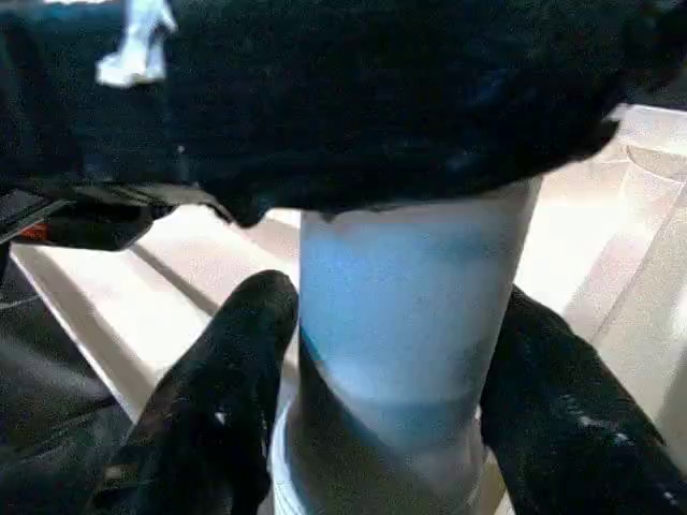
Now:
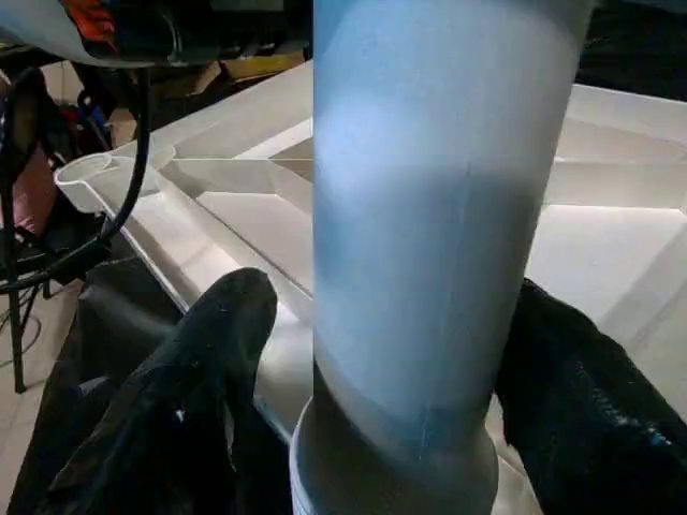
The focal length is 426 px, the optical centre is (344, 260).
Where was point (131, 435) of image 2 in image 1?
on the gripper
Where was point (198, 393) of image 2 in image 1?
on the gripper
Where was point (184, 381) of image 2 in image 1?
on the gripper
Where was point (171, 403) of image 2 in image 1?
on the gripper
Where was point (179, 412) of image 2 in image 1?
on the gripper
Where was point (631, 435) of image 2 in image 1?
on the gripper
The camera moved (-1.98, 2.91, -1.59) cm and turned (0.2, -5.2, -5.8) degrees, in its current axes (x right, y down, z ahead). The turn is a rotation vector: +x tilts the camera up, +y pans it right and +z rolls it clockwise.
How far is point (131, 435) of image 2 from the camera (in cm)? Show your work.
In image 1: it moves with the camera, so can't triangulate
Estimated depth ≈ 5.6 cm
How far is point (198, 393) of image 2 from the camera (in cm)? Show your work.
In image 1: it moves with the camera, so can't triangulate
Estimated depth ≈ 6.5 cm
